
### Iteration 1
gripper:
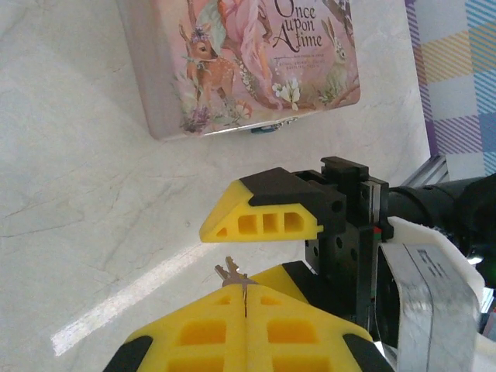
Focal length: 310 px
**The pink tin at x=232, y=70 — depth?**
260 mm.


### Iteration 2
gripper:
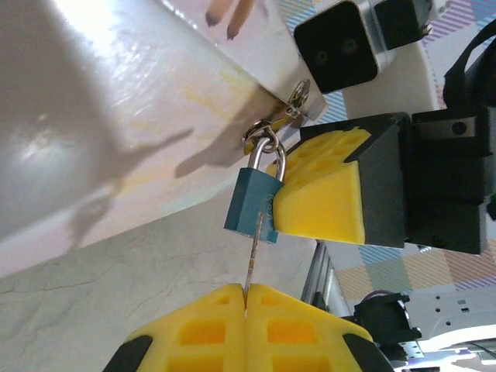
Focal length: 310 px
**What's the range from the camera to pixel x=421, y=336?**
403 mm.

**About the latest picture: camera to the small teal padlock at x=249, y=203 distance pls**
112 mm.

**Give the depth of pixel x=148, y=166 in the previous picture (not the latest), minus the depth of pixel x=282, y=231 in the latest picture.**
188 mm.


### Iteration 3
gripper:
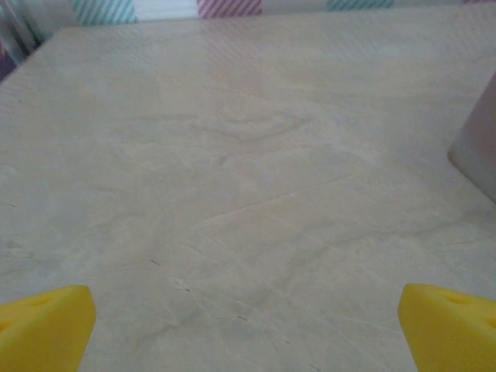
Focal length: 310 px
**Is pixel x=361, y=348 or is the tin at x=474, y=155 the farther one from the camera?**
The tin at x=474, y=155.

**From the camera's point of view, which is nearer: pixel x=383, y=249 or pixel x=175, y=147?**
Pixel x=383, y=249.

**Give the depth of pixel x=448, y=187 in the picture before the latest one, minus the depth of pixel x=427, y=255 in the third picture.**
-25 mm.

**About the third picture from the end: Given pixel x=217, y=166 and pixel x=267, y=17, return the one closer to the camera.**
Pixel x=267, y=17.

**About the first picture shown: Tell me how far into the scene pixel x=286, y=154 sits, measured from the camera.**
417 mm.

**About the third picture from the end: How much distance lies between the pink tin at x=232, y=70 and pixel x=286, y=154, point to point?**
180 mm.

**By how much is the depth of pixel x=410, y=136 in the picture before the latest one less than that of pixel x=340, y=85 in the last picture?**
135 mm.

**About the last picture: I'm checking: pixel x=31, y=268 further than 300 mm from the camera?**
No.

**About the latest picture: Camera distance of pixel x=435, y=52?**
312 mm.

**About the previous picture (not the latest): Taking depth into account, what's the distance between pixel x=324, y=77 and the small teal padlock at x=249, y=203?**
100 mm.

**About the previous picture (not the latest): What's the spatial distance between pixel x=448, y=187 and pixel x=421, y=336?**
361 mm.

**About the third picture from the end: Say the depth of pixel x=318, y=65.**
326 mm.

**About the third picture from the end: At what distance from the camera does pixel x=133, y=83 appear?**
294 mm.

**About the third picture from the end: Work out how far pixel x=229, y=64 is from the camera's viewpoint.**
257 mm.

